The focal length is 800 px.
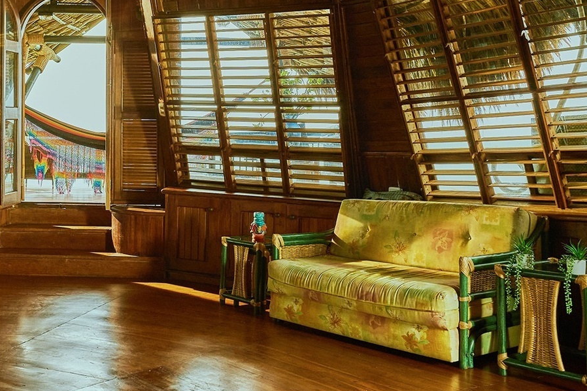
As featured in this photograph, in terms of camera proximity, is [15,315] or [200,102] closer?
[15,315]

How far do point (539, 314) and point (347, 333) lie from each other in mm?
1240

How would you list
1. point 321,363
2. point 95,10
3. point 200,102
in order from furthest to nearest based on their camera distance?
point 95,10
point 200,102
point 321,363

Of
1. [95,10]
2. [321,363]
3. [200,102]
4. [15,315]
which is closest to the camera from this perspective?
[321,363]

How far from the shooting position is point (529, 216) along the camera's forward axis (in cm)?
520

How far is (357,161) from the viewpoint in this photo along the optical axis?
264 inches

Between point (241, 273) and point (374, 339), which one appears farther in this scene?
point (241, 273)

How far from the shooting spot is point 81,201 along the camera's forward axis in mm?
8975

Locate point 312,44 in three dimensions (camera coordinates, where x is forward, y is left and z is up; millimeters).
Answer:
(6556, -152, 1238)

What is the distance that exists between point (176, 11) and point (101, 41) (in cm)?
407

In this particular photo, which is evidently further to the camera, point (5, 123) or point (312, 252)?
point (5, 123)

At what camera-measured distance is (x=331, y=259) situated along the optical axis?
19.5 feet

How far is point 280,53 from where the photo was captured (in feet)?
22.1

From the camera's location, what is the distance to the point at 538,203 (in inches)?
224

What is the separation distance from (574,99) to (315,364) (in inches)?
89.7

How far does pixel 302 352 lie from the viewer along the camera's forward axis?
510 centimetres

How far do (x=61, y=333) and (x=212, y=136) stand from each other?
2707 mm

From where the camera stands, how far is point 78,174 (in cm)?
1210

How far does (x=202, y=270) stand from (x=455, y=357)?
3164mm

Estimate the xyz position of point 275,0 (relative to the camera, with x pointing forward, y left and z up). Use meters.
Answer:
(6.66, 0.15, 1.63)

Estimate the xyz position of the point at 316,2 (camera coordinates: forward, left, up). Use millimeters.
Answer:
(6443, -183, 1557)

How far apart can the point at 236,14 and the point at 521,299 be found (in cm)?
343

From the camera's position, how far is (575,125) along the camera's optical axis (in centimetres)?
523
